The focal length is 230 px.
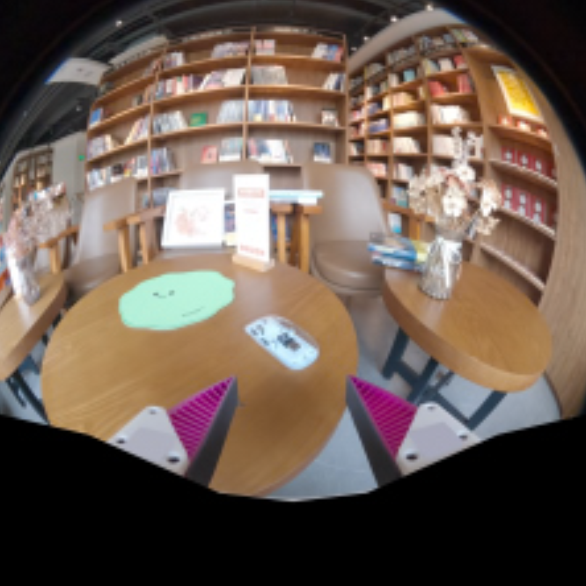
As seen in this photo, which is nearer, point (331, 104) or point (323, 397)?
point (323, 397)

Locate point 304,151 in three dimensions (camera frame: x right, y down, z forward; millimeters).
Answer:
(115, -1372, 1945)

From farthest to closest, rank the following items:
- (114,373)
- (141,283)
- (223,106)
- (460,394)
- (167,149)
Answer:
(167,149) → (223,106) → (460,394) → (141,283) → (114,373)

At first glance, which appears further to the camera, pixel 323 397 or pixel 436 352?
pixel 436 352

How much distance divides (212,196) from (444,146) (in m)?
2.155

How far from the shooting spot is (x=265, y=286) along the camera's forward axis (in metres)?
0.465

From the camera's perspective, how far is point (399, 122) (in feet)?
6.821

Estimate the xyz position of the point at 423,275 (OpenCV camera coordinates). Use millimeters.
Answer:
(299, -39, 469)

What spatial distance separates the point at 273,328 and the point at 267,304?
0.088 m

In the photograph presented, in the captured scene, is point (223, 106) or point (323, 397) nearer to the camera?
point (323, 397)

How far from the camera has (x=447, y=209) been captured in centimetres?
30.5

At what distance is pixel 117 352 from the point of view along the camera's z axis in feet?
0.873

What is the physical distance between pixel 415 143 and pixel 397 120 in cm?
47.5

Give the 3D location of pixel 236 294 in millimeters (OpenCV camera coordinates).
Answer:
(-108, 2, 433)

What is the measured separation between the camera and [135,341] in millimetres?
293

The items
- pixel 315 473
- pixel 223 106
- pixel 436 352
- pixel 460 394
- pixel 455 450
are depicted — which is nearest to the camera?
pixel 455 450

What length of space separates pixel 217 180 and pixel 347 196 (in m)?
0.674

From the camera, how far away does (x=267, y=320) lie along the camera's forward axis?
1.127 ft

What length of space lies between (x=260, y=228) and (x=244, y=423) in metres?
0.404

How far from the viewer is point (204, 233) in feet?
3.241

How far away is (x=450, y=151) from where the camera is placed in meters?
1.466

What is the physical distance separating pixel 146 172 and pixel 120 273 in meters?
1.379

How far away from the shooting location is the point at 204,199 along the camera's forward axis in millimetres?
995
